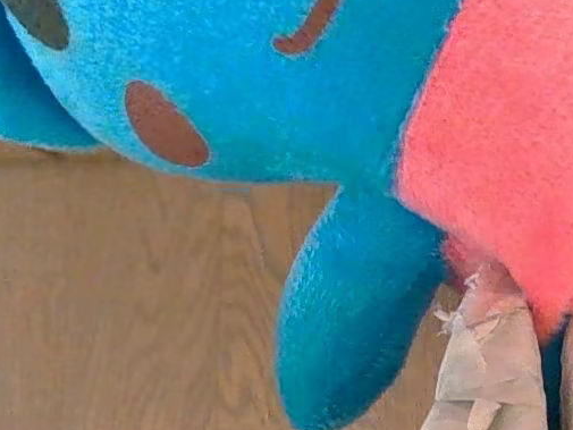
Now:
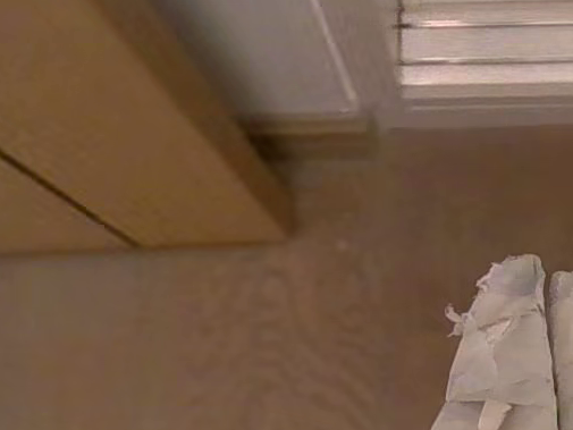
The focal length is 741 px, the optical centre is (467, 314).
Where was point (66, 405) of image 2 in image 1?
out of view
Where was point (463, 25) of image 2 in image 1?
out of view
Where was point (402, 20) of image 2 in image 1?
out of view
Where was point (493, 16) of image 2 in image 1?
out of view
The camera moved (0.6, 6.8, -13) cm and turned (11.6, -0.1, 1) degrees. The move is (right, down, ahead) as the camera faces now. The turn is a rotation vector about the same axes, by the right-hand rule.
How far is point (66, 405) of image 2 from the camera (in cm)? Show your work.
In image 1: out of view, so can't triangulate
Depth by eye ≈ 70.3 cm
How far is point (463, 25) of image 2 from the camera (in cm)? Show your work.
In image 1: out of view, so can't triangulate
Depth by eye ≈ 71.0 cm
